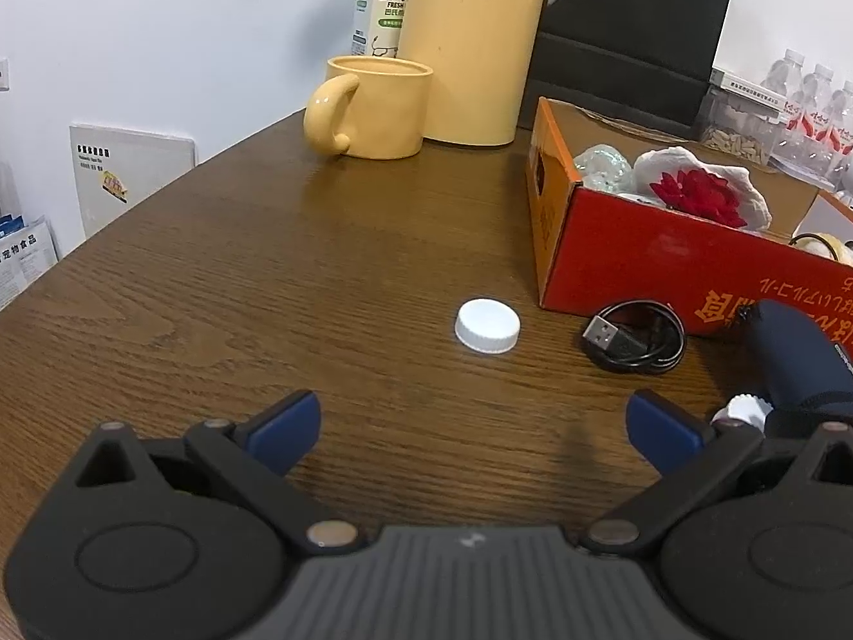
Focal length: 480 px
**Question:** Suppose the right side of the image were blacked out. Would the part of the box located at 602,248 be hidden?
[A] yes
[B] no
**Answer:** [A] yes

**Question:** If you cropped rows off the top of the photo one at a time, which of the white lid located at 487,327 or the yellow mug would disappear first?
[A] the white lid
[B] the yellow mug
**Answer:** [B] the yellow mug

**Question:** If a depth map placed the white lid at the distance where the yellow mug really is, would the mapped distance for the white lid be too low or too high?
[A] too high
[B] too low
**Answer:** [A] too high

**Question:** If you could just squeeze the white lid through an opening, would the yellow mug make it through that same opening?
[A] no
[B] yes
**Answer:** [A] no

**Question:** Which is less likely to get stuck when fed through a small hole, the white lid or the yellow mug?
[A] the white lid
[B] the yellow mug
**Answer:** [A] the white lid

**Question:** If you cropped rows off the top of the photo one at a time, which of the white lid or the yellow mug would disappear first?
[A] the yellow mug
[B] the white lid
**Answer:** [A] the yellow mug

